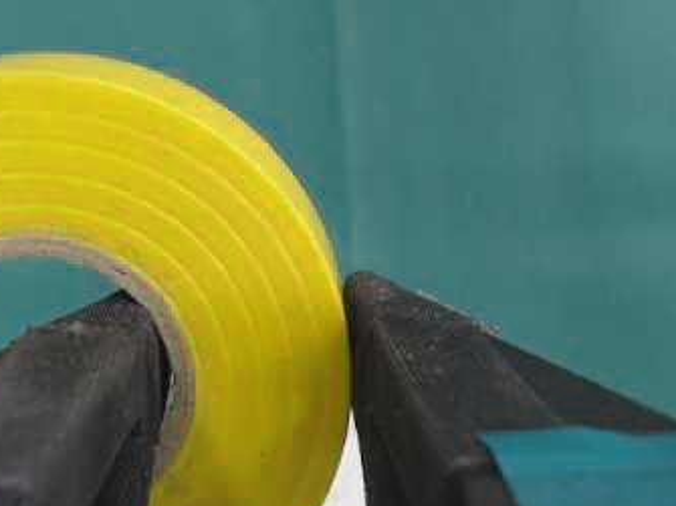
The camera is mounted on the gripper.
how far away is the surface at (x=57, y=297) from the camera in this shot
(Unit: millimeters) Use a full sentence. The z-distance from the camera to the surface at (x=57, y=297) is 361 mm.
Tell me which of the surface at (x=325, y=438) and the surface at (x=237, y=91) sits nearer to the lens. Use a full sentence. Between the surface at (x=325, y=438) and the surface at (x=237, y=91), the one that comes first in depth is the surface at (x=325, y=438).
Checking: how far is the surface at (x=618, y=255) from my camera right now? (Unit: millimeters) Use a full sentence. From where the picture was taken, the surface at (x=618, y=255) is about 374 mm away.
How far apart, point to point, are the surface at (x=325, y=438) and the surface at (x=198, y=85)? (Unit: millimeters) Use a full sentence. Taking depth into account, the surface at (x=325, y=438) and the surface at (x=198, y=85) are 236 mm apart.
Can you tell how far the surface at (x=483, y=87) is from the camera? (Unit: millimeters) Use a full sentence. Looking through the camera, the surface at (x=483, y=87) is about 371 mm away.
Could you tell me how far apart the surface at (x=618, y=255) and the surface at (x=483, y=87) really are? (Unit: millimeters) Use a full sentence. The estimated distance from the surface at (x=483, y=87) to the surface at (x=618, y=255) is 62 mm.
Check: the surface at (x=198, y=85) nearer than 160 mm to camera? no
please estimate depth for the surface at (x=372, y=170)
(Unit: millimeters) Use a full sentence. The estimated depth of the surface at (x=372, y=170) from the camera is 369 mm.
